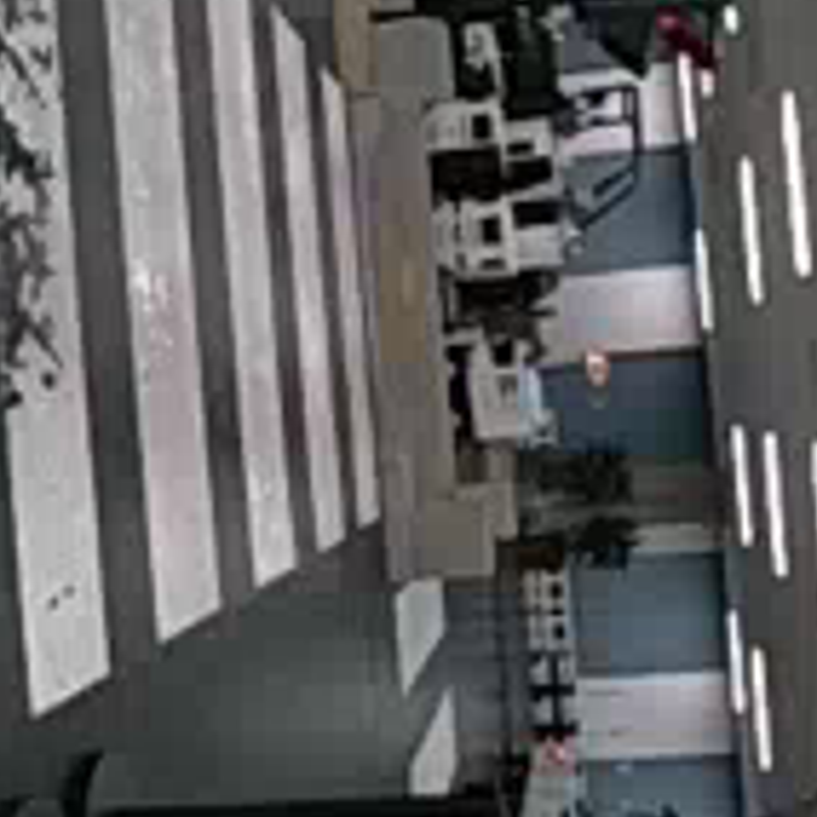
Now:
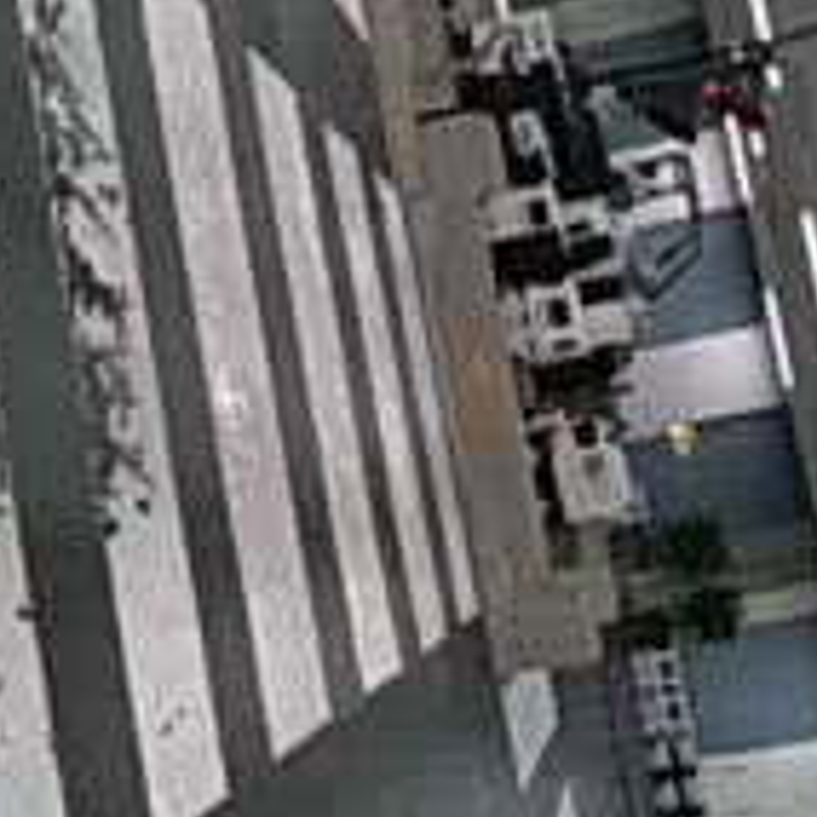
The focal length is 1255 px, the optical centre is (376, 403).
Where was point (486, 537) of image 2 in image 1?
[394, 445]
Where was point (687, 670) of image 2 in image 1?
[576, 593]
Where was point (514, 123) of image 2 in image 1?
[468, 33]
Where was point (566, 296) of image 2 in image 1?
[500, 214]
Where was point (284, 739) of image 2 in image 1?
[171, 624]
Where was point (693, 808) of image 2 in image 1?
[566, 725]
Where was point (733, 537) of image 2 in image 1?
[636, 469]
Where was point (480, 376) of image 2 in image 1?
[406, 284]
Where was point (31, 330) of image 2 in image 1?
out of view
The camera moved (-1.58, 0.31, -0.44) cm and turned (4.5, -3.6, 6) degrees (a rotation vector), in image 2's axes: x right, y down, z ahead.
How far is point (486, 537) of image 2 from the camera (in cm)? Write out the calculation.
Same point in image 1: (394, 445)
Lens distortion: small
With the camera's turn undone = (394, 445) rotated by (-4.5, 3.6, -6) degrees = (483, 538)
Shift in x = 483 − 486 = -3 px, too small to triangulate
Estimated depth ≈ 676.2 cm
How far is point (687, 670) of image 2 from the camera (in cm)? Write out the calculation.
Same point in image 1: (576, 593)
Lens distortion: small
With the camera's turn undone = (576, 593) rotated by (-4.5, 3.6, -6) degrees = (686, 671)
Shift in x = 686 − 687 = -1 px, too small to triangulate
Estimated depth ≈ 1387.1 cm
